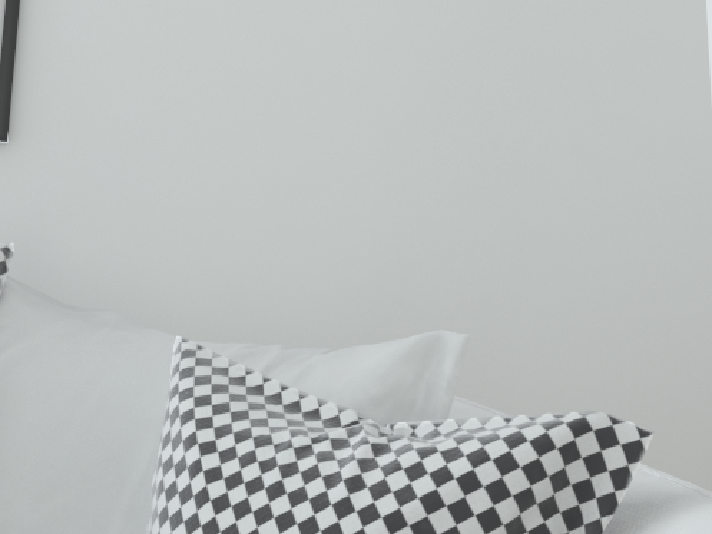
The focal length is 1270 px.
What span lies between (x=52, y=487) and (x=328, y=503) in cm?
38

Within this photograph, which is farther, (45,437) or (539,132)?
(539,132)

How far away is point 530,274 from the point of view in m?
1.91

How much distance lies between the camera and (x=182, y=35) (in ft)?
5.79

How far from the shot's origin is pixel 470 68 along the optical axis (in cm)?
188

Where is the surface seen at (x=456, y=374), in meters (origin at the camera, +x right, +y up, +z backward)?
(0.09, -0.10, -1.22)

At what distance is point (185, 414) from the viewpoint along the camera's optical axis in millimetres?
1090

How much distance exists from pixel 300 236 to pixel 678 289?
59 centimetres

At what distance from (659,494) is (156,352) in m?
0.55

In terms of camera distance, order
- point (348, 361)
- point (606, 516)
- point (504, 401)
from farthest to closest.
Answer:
point (504, 401), point (348, 361), point (606, 516)

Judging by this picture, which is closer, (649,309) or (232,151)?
(232,151)

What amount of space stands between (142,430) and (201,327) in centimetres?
53

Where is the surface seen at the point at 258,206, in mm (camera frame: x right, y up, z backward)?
(-138, 85, -1800)

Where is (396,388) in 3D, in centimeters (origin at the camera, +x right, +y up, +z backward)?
(4, -11, -121)

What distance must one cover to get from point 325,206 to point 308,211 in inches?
1.0

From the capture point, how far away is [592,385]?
194 centimetres

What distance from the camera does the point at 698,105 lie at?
198cm

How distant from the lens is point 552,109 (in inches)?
75.3

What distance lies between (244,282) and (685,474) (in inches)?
28.7

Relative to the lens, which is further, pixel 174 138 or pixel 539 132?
pixel 539 132

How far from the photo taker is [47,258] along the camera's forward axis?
1.72 meters

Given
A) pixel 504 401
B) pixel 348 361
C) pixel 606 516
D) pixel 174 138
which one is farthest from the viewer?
pixel 504 401

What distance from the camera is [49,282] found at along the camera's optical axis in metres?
1.72
